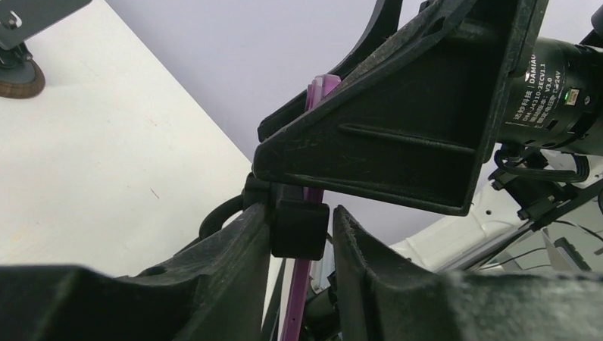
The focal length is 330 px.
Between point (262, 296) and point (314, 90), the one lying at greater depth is point (314, 90).
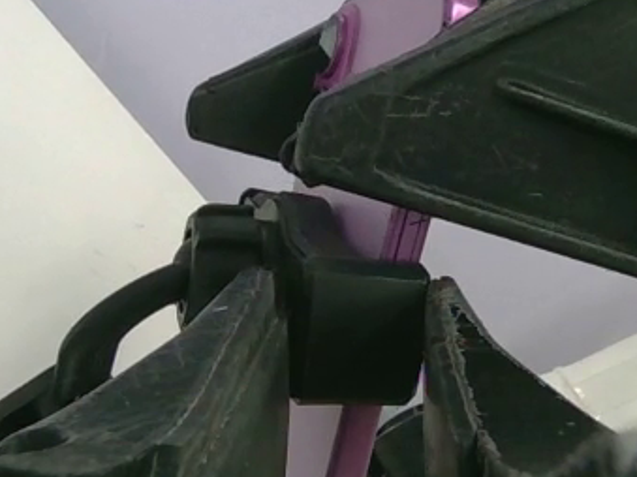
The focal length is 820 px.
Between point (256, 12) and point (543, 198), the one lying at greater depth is point (256, 12).
